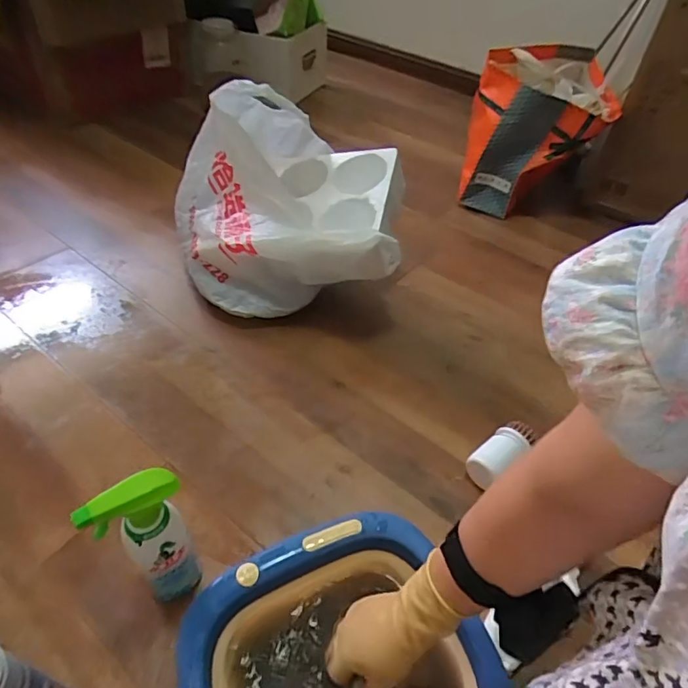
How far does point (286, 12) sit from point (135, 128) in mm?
588

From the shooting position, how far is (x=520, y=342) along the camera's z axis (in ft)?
3.253

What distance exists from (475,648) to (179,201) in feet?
3.181

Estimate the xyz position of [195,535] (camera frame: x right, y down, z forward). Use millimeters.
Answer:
(-199, 256, 662)

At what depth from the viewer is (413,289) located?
42.26 inches

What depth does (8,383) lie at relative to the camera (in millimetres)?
811

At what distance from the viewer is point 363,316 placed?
3.322 ft

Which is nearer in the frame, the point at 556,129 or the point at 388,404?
the point at 388,404

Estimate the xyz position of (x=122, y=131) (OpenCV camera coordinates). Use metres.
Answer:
(-0.698, -0.671, 1.558)

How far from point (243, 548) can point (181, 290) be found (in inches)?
22.17

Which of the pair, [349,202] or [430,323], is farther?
[430,323]

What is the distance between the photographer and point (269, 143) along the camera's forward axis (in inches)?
39.64

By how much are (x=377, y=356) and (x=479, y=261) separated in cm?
41.5

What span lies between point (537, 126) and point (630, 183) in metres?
0.334

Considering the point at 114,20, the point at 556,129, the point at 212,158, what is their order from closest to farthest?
the point at 212,158 → the point at 556,129 → the point at 114,20

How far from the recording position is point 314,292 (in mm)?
953

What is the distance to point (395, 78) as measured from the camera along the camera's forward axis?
6.166 feet

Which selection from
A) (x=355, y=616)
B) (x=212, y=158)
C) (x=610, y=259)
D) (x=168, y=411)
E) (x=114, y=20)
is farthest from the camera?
(x=114, y=20)

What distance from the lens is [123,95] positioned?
1514 millimetres

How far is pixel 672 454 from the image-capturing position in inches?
8.21

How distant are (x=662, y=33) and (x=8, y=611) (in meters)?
1.509

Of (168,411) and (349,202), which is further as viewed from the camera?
(349,202)

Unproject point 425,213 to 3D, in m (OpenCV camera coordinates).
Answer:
(0.207, -0.329, 1.251)
